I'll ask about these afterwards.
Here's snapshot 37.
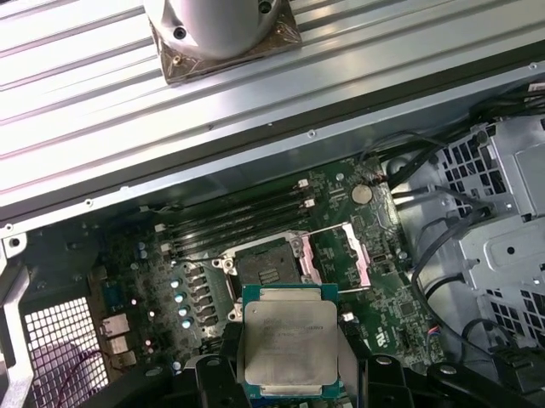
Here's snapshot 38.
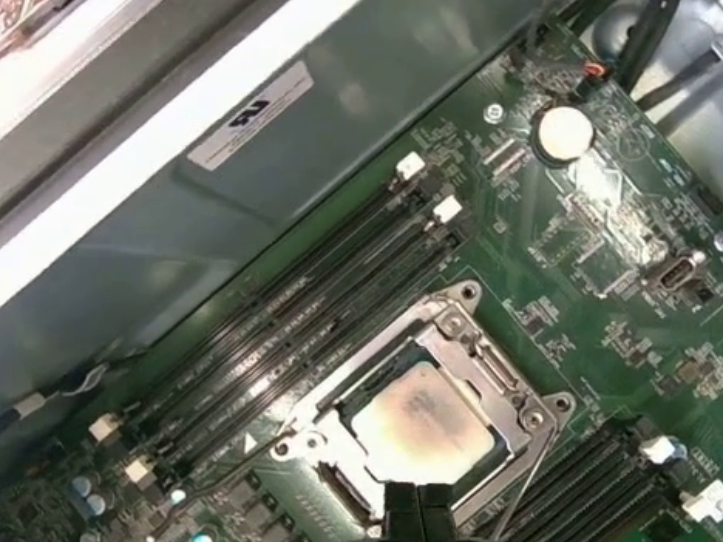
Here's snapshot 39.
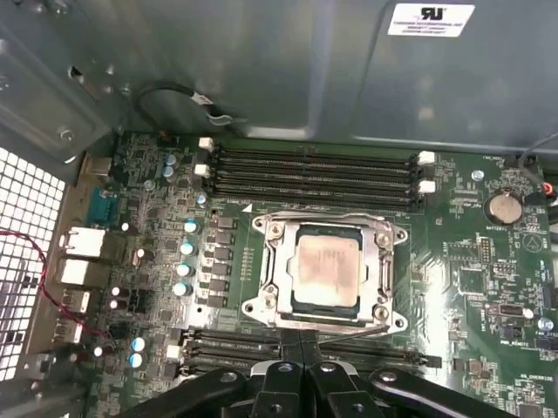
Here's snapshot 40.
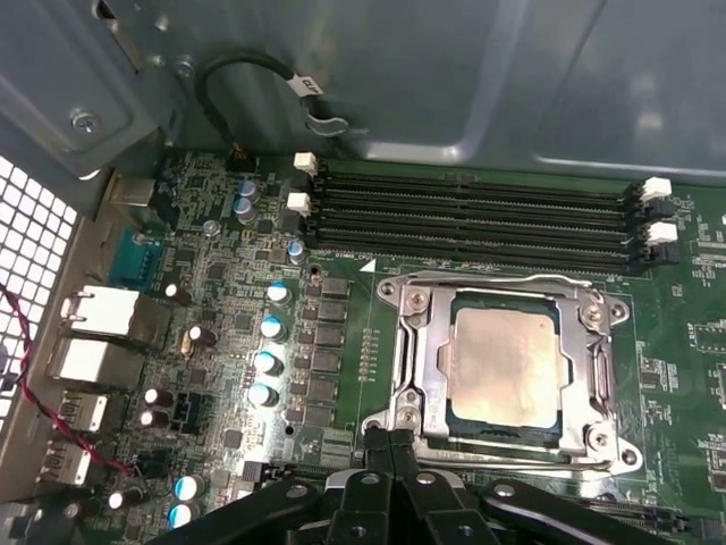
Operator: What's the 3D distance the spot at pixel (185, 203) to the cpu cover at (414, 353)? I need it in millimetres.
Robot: Around 125 mm.
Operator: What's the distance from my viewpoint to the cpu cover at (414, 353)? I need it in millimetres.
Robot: Around 176 mm.
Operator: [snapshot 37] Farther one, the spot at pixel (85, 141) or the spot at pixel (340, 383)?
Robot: The spot at pixel (85, 141).
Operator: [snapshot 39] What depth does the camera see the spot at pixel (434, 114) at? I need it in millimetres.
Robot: Around 205 mm.
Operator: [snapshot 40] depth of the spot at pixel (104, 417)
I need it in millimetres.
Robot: Around 164 mm.
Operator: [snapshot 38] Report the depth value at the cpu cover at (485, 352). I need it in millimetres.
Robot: Around 226 mm.
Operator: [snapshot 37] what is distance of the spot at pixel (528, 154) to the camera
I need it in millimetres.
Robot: Around 261 mm.
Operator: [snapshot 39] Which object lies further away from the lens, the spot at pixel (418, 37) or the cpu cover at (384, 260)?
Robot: The cpu cover at (384, 260).
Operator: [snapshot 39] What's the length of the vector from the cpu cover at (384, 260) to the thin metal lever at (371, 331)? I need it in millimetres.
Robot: Around 44 mm.
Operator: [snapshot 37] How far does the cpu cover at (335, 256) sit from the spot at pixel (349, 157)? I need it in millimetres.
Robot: Around 102 mm.
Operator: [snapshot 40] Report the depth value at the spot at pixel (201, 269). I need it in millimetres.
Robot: Around 197 mm.
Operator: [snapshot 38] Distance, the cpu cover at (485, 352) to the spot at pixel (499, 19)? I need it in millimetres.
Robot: Around 117 mm.
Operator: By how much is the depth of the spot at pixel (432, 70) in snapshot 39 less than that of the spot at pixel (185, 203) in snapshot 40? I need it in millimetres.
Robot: 39 mm.
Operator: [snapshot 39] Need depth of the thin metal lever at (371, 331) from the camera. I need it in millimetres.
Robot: Around 211 mm.
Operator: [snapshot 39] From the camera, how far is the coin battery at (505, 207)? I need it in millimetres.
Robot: Around 223 mm.
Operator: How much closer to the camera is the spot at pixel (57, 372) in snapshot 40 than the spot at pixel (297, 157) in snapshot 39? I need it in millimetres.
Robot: 87 mm.
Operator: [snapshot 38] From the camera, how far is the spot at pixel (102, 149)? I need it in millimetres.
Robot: Around 90 mm.
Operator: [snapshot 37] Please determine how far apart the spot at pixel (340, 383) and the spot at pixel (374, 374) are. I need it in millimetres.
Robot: Around 57 mm.
